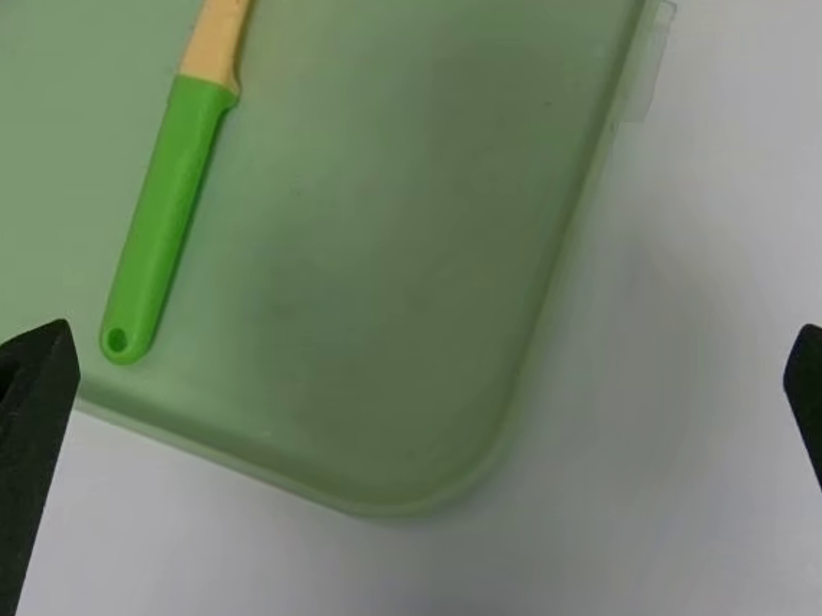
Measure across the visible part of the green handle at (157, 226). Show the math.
Real size ≈ 7.7 cm
Edge pixels: (111, 360), (208, 81)
Size in the image = √((208 - 111)² + (360 - 81)²) = 295 px
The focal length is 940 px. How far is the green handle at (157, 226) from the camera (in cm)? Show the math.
Distance = focal length × real size / size in the image = 940 × 7.7 / 295 = 24.5 cm
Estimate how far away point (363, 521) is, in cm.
23.5
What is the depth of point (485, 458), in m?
0.227
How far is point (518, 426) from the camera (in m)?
0.226
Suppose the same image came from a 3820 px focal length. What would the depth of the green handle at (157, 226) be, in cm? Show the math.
Distance = focal length × real size / size in the image = 3820 × 7.7 / 295 = 99.7 cm
